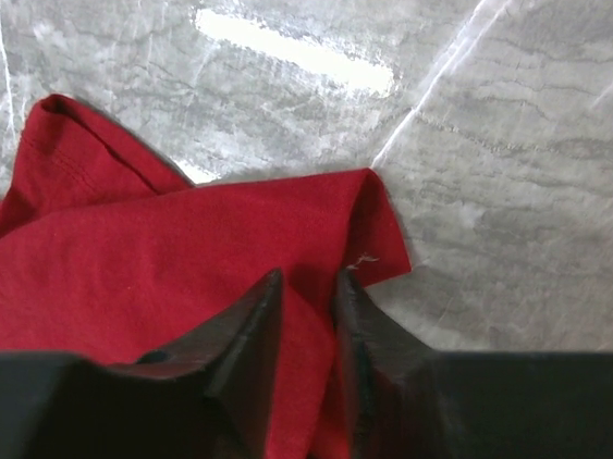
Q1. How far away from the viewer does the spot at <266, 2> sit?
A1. Maybe 14.8 cm.

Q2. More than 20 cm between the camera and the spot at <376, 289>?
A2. No.

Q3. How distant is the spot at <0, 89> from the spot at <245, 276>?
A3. Approximately 16.1 cm.

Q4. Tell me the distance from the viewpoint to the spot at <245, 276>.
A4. It's about 16.3 cm away.

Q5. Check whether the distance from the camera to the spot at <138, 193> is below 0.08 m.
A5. No.

